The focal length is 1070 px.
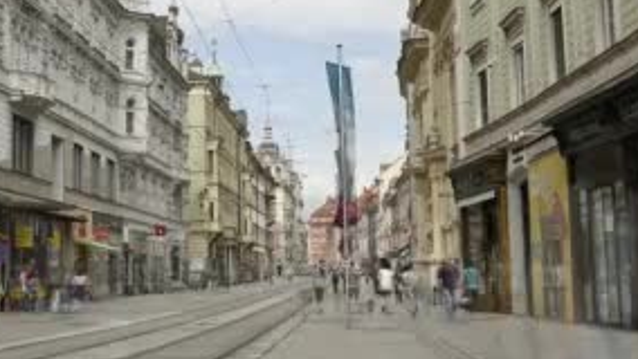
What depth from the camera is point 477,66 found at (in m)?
30.5

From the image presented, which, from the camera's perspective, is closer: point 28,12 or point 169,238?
point 28,12

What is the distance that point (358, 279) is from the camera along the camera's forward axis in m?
35.0

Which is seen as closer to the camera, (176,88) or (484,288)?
(484,288)

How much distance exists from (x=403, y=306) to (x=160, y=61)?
110 ft

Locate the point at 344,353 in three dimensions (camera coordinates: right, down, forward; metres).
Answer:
(0.38, 2.64, 16.33)

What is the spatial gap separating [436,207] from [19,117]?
16.6 meters

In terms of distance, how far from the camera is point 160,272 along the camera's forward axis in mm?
68704

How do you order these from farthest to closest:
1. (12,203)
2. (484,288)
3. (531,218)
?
(12,203)
(484,288)
(531,218)

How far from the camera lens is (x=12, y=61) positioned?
38.4 meters

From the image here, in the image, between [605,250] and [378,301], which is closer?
[605,250]

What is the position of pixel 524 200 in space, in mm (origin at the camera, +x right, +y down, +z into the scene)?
(4898, 501, 25780)

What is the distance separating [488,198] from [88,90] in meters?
27.0

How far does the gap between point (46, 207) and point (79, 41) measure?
10.4 metres

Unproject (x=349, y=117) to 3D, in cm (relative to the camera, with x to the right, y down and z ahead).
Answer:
(77, -160, 2752)

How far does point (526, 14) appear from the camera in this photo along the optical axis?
24.7m

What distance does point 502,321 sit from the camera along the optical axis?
2409 centimetres

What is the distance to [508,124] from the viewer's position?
26765mm

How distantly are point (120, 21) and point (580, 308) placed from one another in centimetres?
4074

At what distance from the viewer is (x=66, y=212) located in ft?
145

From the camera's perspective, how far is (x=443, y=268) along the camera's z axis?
2767cm

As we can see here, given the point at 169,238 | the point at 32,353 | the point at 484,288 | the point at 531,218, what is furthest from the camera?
the point at 169,238

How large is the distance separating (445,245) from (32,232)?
52.4 ft
